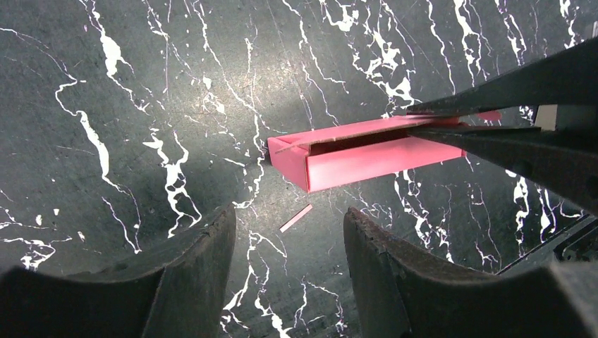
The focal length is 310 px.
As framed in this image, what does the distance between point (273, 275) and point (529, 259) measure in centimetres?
32.5

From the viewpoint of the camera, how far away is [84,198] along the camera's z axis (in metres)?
0.220

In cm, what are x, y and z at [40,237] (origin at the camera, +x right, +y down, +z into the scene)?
(-17.9, 4.7, 21.3)

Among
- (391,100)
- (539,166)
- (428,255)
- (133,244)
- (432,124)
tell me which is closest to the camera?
(428,255)

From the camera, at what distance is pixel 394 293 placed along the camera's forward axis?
0.073 m

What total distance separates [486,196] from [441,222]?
6.6 cm

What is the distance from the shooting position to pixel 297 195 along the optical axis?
0.885ft

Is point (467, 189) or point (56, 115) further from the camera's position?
point (467, 189)

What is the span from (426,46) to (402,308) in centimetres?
29.5

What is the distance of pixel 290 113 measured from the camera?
0.857 feet

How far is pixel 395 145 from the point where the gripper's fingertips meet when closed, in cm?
9.3

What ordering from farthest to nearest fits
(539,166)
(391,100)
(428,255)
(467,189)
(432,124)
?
(467,189) > (391,100) > (432,124) > (539,166) > (428,255)

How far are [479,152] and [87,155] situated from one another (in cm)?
25.2

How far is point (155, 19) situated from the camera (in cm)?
22.4

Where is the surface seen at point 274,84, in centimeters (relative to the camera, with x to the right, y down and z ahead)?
(-1.6, -7.3, 25.5)

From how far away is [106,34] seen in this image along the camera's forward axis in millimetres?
215

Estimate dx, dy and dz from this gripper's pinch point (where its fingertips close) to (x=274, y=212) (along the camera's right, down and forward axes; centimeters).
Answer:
(-1.4, 1.7, 11.5)

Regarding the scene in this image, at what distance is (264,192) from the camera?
0.260 metres

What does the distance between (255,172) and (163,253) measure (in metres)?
0.175

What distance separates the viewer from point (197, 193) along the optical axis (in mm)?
244

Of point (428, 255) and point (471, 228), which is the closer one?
point (428, 255)

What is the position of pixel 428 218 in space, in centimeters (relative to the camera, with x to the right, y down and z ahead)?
(14.0, 4.9, 31.6)

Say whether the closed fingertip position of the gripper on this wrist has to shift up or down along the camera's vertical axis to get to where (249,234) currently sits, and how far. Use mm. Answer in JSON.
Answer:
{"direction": "down", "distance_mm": 36}

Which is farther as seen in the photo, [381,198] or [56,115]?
[381,198]

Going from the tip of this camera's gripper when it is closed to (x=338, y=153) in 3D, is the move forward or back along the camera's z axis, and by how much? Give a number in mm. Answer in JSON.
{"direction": "forward", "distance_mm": 41}

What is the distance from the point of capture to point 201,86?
23.8cm

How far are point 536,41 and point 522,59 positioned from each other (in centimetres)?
2.8
